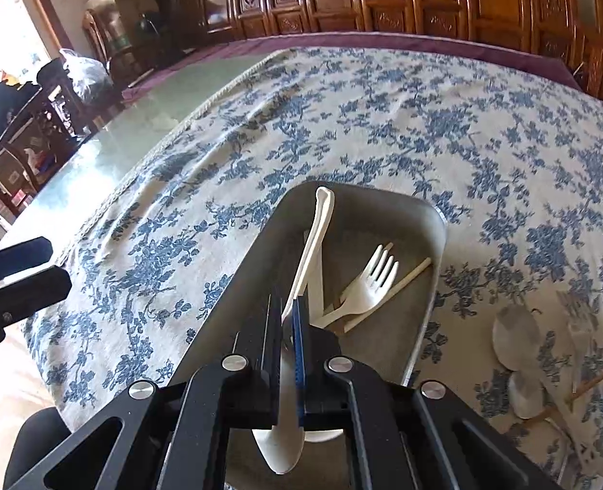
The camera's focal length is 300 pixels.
the spot at x=116, y=109 distance from viewpoint: 132.9 cm
camera range to the spot at x=256, y=232: 28.2 cm
sensor-to-spot at x=374, y=238 distance: 24.3 cm
depth gap the spot at x=224, y=23 vs the spot at x=493, y=409: 114.0 cm
the spot at x=281, y=135 distance to camera: 37.7 cm
the spot at x=443, y=81 distance from viewpoint: 40.1 cm
